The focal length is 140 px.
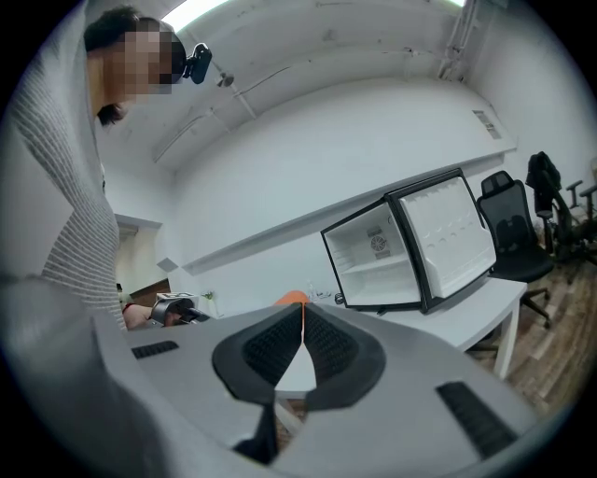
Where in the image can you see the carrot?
[291, 300]

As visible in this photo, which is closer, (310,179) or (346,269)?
(346,269)

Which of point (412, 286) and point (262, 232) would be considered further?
point (262, 232)

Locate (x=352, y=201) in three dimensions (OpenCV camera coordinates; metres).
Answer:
(0.467, -0.314, 1.208)

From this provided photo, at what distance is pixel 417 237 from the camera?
40.2 centimetres

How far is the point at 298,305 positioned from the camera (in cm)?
10.2

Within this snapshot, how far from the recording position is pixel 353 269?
28.59 inches

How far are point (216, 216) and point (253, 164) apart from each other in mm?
725

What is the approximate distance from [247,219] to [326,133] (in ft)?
4.041

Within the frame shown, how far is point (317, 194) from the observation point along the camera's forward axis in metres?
1.230

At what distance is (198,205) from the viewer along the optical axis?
1.615 metres

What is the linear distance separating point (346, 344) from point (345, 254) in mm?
795

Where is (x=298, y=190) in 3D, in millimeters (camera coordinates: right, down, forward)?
(-12, -421, 1279)

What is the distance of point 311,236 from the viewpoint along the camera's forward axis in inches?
51.27

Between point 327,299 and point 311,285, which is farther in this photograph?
point 327,299

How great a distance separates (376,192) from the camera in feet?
3.717

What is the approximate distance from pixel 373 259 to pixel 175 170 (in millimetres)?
3201

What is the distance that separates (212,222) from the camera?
4.939ft
